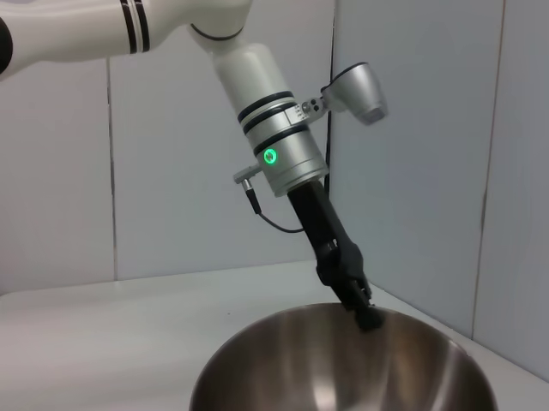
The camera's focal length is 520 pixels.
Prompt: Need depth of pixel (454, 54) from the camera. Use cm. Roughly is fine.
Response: 70 centimeters

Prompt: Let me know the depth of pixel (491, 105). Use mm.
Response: 647 millimeters

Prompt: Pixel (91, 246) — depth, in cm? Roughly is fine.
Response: 87 centimeters

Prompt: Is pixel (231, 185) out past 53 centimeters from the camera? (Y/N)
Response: Y

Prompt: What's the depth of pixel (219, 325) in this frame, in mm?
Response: 726 millimeters

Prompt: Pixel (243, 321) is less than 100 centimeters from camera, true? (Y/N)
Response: Y

